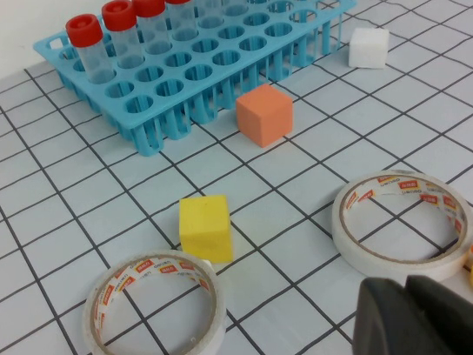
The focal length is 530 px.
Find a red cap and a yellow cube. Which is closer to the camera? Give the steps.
Red cap: pixel (118, 12), depth ≈ 45.9 cm
Yellow cube: pixel (205, 234), depth ≈ 35.5 cm
Compare the depths: 35.5 < 45.9
Answer: yellow cube
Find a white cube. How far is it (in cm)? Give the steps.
Pixel: (369, 41)
Opposite edges: (367, 67), (370, 28)
Size in pixels = √((370 - 367)² + (67 - 28)²) = 39 px
Real size ≈ 3.9 cm
Depth = focal length × real size / size in pixels = 530 × 3.9 / 39 = 53.0 cm
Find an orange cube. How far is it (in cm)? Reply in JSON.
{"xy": [265, 110], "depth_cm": 44.7}
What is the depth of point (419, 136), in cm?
44.7
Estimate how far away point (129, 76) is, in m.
0.488
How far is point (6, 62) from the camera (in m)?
0.615
